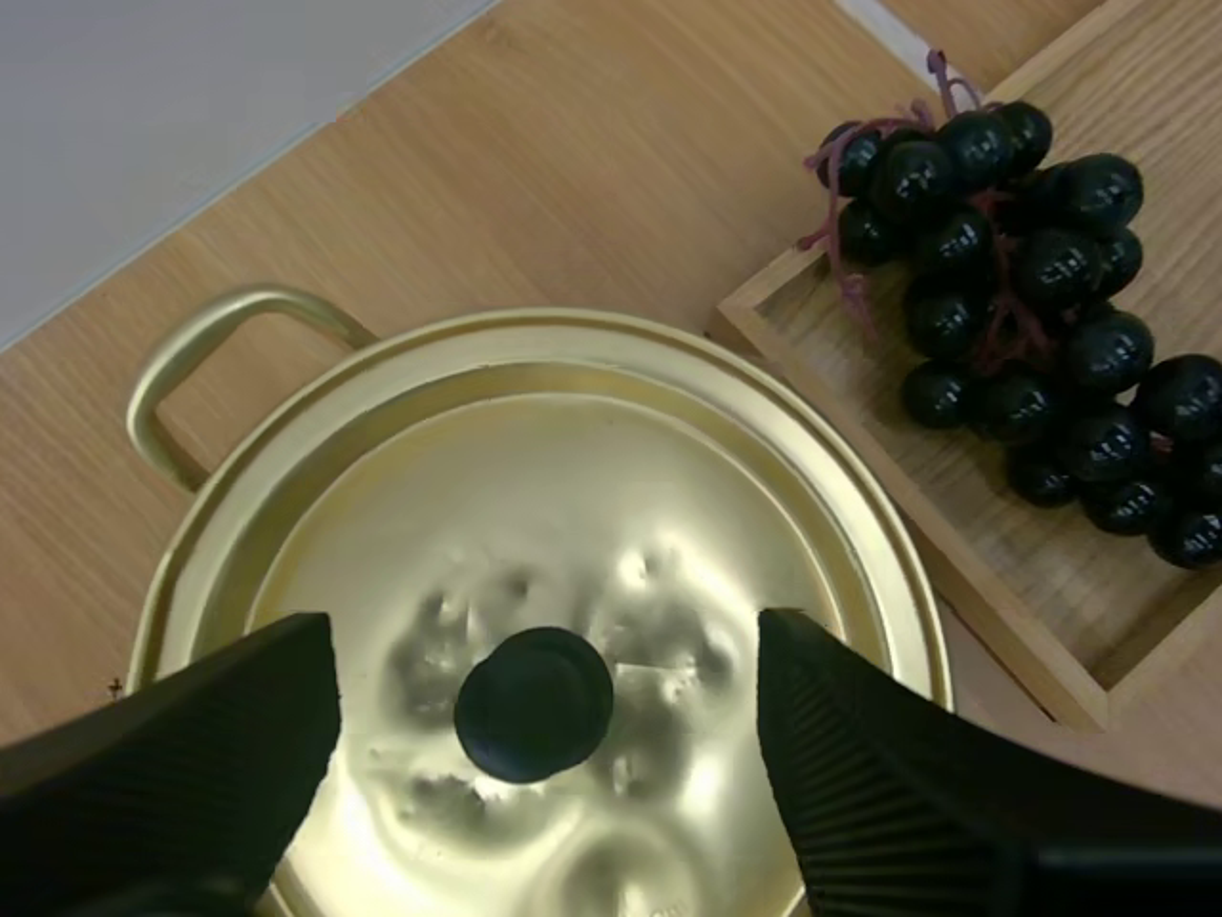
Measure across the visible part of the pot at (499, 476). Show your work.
Actual span ≈ 16.5 cm
Edges: (147, 601), (930, 601)
Apparent span = 930 - 147 = 783 px
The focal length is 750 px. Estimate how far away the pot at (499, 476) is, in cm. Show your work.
Depth = focal length × actual span / apparent span = 750 × 16.5 / 783 = 15.8 cm
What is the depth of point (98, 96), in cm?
26.5
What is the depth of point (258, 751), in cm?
9.0
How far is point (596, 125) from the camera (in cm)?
26.2
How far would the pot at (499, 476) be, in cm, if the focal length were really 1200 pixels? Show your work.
Depth = focal length × actual span / apparent span = 1200 × 16.5 / 783 = 25.3 cm
